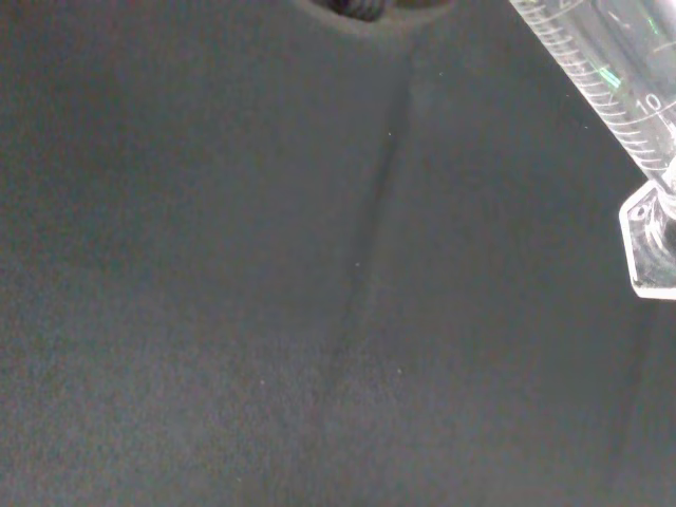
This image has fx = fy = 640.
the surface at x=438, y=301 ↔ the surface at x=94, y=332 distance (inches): 7
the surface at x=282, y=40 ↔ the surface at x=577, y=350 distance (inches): 10
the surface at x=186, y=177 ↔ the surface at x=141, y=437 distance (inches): 4
